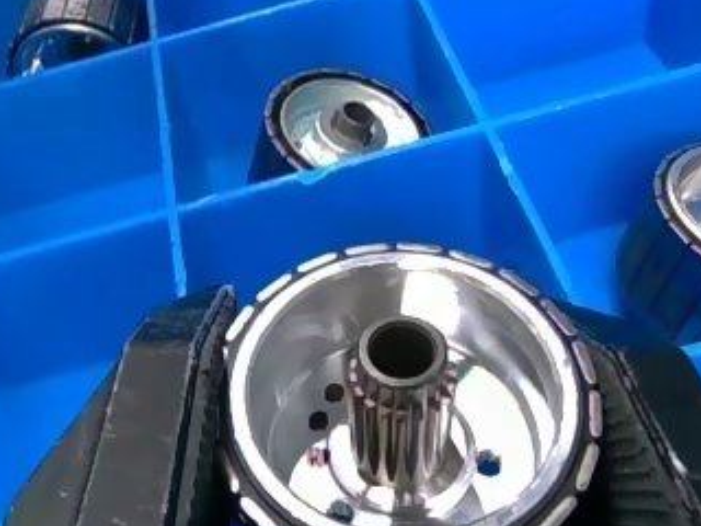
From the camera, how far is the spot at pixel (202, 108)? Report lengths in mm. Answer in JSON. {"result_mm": 178}
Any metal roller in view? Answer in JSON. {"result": true}
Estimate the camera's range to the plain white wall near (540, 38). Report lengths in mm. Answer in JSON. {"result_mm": null}
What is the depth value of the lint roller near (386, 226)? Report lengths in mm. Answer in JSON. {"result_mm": null}
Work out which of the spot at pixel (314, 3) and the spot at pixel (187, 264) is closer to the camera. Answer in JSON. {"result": "spot at pixel (187, 264)"}
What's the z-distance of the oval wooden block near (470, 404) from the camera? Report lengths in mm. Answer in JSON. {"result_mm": null}
